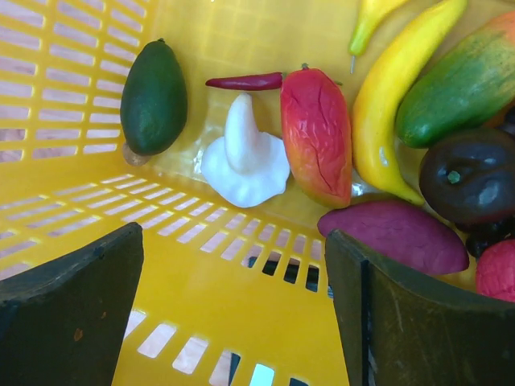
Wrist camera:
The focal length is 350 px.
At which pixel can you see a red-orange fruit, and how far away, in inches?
[317, 133], 9.1 inches
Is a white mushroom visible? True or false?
True.
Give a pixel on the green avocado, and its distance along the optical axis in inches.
[153, 96], 10.3 inches
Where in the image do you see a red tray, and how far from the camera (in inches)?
I can't find the red tray in this picture.
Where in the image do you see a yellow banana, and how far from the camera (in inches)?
[387, 96], 9.4 inches
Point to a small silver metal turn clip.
I'd need a view that shows the small silver metal turn clip, and this one doesn't.
